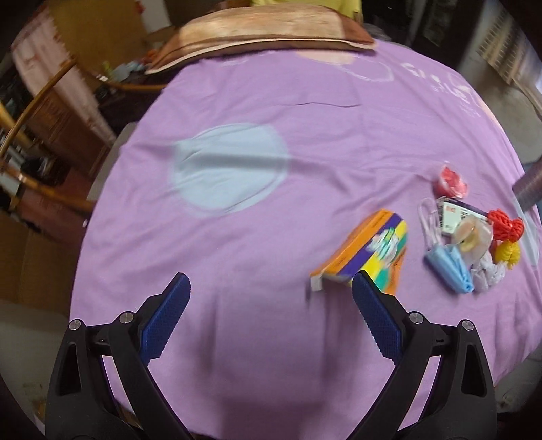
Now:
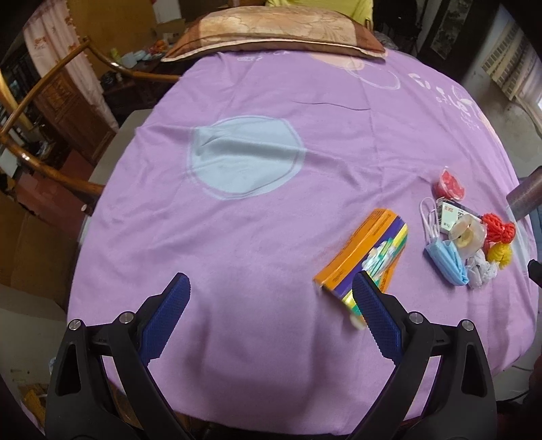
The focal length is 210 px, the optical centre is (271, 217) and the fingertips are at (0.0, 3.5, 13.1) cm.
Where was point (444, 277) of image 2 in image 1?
[447, 285]
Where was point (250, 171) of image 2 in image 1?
[232, 185]
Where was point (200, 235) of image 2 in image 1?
[183, 255]
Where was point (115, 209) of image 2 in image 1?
[104, 231]
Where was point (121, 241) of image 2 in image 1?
[111, 263]
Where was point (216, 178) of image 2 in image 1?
[197, 195]
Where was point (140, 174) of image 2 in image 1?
[126, 194]
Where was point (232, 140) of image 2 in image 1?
[212, 152]
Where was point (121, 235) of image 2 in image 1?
[111, 257]
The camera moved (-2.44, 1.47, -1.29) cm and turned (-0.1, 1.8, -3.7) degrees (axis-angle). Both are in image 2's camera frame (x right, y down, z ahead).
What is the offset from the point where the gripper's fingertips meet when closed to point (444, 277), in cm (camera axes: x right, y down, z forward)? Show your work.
In image 1: (447, 285)
Lens distortion: too large to triangulate
Depth by eye ~ 18.3 cm
Right of the camera ~ 21.2 cm
Down from the camera ~ 7.3 cm
Offset = (right, down, depth) - fingertips = (21.2, 7.3, 18.3) - (0.0, 3.5, 13.1) = (21.2, 3.8, 5.2) cm
Between the fingers? no
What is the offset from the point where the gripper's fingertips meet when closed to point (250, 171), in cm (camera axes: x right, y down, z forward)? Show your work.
In image 1: (232, 185)
Lens distortion: small
Without the rotation = (232, 185) rotated by (0.1, -1.8, 3.7) degrees = (227, 182)
Shift in x = 227 - 250 = -23 px
Pixels from centre = 227 - 271 = -44 px
Depth = (focal length * move right - pixels from centre * move ahead) / shift = (210 * (-2.44) - (-44) * (-1.29)) / (-23) = (-512.4 - 56.76) / (-23) = -569.16 / (-23) = 24.7 cm
Right of the camera ~ -2.5 cm
Down from the camera ~ -5.6 cm
Offset = (right, down, depth) - fingertips = (-2.5, -5.6, 24.7) - (0.0, 3.5, 13.1) = (-2.5, -9.1, 11.6) cm
Between the fingers? no
